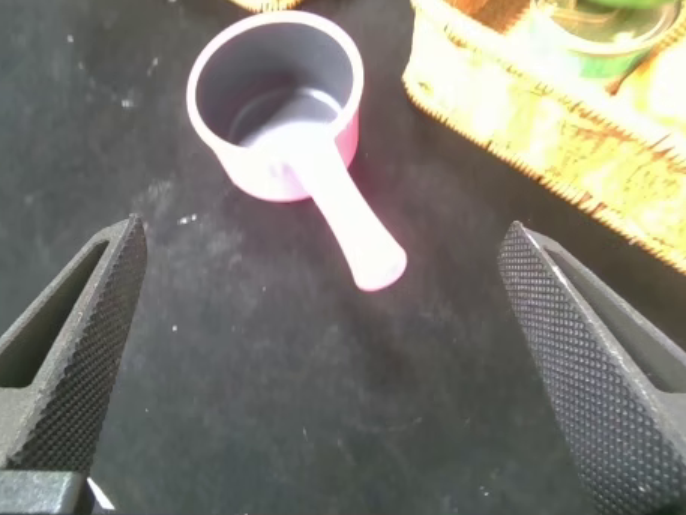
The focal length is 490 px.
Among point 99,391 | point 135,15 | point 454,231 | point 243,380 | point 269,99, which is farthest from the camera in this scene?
point 135,15

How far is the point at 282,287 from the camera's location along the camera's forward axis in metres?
0.26

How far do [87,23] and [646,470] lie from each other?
395mm

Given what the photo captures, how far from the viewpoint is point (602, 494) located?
90 mm

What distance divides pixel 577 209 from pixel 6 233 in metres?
0.33

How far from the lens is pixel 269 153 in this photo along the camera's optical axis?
0.734 ft

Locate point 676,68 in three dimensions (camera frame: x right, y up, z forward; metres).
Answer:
(0.150, 0.086, 0.239)

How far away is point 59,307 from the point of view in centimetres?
8.9

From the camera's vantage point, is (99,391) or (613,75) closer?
(99,391)

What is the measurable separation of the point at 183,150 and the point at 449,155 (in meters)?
0.16

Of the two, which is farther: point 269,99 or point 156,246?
point 269,99

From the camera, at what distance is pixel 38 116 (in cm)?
30.6

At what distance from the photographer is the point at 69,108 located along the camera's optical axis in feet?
1.00

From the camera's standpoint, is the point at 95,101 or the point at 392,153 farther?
the point at 95,101

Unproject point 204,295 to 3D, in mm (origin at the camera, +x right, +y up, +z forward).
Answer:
(-74, -20, 256)

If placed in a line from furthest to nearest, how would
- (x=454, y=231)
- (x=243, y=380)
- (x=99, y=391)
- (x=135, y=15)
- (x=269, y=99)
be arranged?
1. (x=135, y=15)
2. (x=269, y=99)
3. (x=454, y=231)
4. (x=243, y=380)
5. (x=99, y=391)

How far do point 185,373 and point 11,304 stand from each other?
0.382ft

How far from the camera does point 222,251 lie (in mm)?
264

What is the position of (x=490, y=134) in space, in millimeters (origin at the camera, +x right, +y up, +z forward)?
(77, 65, 268)

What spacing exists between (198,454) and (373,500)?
0.08 meters

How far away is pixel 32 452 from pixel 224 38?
0.23m

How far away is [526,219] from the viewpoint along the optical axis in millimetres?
264

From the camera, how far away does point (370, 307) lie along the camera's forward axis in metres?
0.25
